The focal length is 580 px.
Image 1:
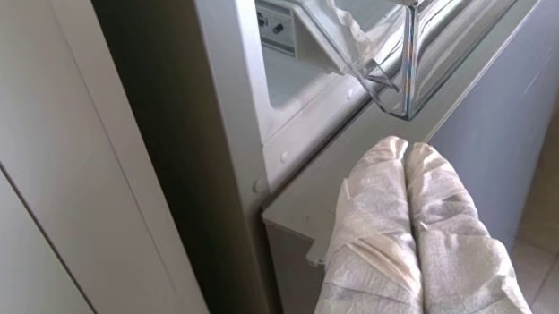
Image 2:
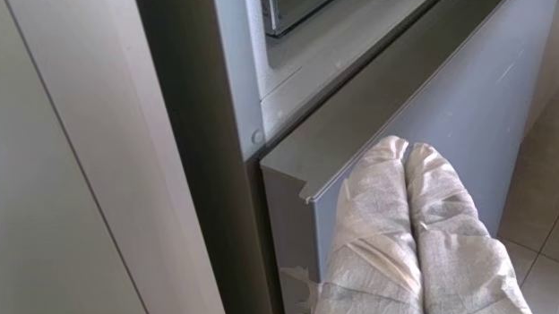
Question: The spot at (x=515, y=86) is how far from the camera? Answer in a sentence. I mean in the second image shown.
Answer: The camera sees the spot at (x=515, y=86) at a depth of 78.9 centimetres.

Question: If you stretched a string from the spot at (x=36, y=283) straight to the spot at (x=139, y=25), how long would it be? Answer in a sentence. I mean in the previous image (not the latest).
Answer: Taking depth into account, the spot at (x=36, y=283) and the spot at (x=139, y=25) are 13.4 centimetres apart.

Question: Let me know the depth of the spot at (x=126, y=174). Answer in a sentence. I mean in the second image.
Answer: Relative to the camera, the spot at (x=126, y=174) sits at a depth of 37.3 centimetres.

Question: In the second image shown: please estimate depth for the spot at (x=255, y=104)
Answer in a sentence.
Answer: The camera is separated from the spot at (x=255, y=104) by 42.3 centimetres.

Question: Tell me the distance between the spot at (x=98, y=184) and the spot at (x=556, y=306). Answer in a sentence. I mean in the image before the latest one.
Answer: The direct distance between the spot at (x=98, y=184) and the spot at (x=556, y=306) works out to 110.3 centimetres.

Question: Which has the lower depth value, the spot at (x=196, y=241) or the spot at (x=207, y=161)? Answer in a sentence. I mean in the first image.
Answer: When the spot at (x=196, y=241) and the spot at (x=207, y=161) are compared by distance to the camera, the closer is the spot at (x=207, y=161).

